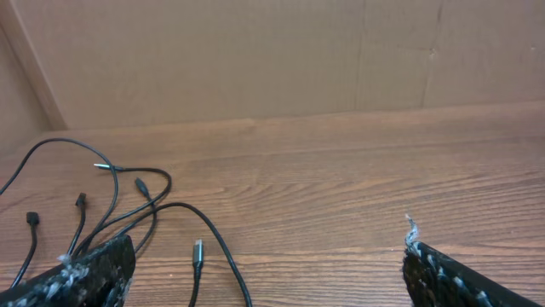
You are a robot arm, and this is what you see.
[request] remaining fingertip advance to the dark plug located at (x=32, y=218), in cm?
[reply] approximately 21.9 centimetres
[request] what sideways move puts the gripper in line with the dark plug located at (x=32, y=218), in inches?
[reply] left 12.6 inches
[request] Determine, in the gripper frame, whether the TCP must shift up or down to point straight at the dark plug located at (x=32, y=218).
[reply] down
